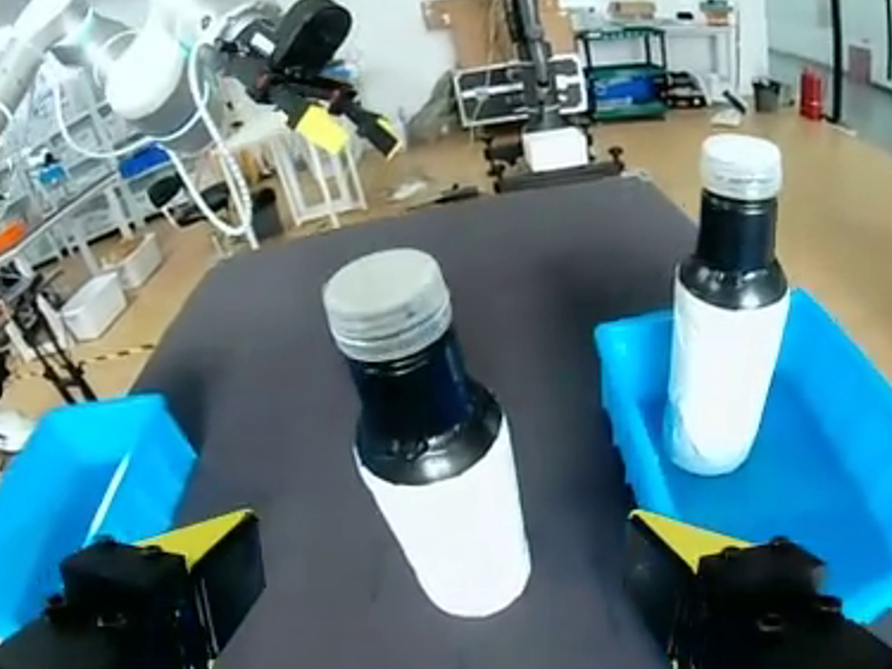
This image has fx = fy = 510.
- Determine whether the grey cap located at (388, 298) is wider than 90 mm.
= Nope.
- Distance of the grey cap located at (388, 298) from the lens (mm)? Digits only.
= 150
